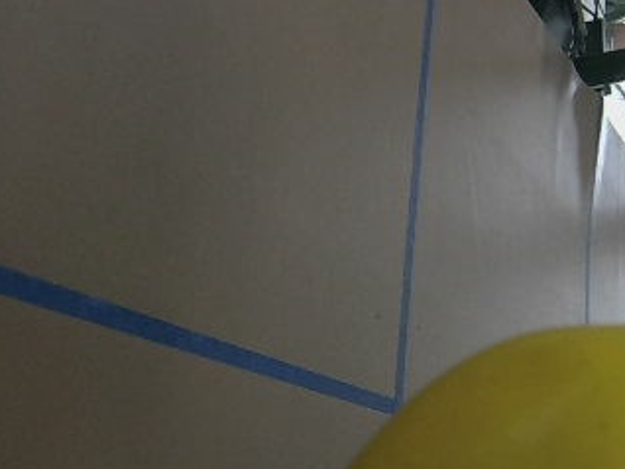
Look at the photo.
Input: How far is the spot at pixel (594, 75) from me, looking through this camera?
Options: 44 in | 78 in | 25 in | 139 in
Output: 44 in
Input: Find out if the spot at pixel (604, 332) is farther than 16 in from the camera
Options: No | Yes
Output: No
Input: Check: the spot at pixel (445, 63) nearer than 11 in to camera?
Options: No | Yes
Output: No
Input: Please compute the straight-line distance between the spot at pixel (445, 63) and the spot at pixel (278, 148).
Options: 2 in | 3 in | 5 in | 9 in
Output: 9 in
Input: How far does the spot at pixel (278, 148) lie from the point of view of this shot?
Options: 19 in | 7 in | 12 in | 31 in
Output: 19 in
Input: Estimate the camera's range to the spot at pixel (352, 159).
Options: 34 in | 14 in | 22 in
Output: 22 in
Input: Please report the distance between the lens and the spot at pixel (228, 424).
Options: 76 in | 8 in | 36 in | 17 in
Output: 17 in
